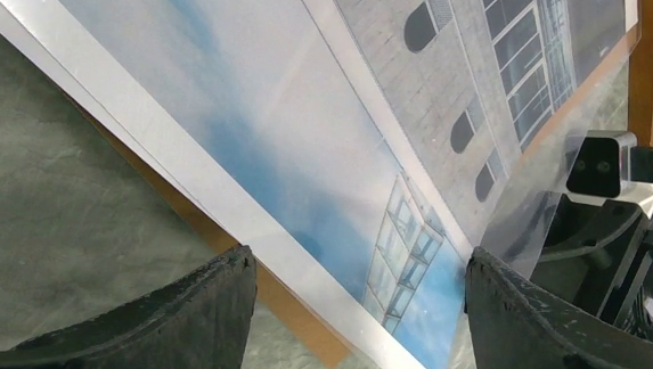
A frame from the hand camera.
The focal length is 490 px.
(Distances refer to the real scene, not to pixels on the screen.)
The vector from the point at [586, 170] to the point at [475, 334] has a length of 24.1 cm.
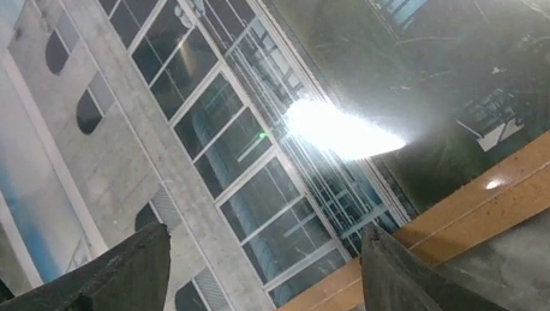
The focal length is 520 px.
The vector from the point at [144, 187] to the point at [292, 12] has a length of 10.2 cm.
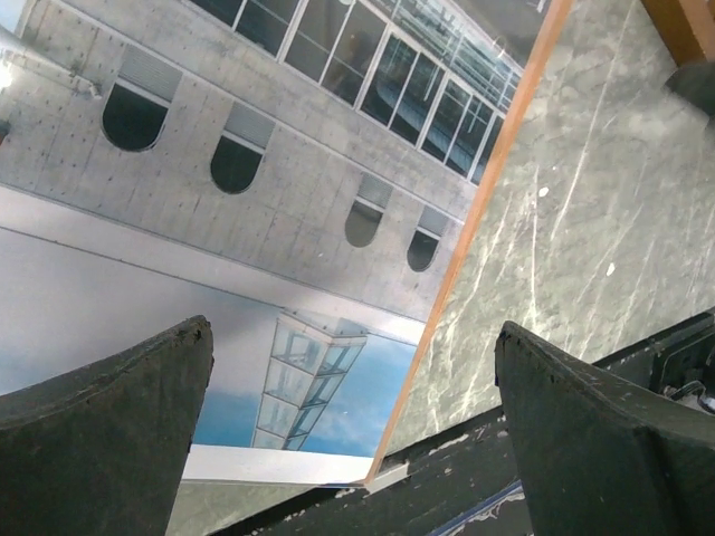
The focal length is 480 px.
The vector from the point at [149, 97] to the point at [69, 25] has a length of 2.7 cm.
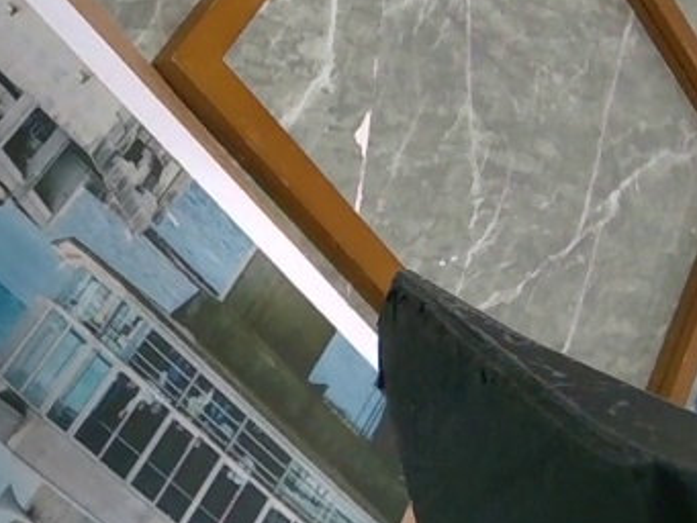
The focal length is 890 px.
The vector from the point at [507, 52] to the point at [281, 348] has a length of 25.2 cm.
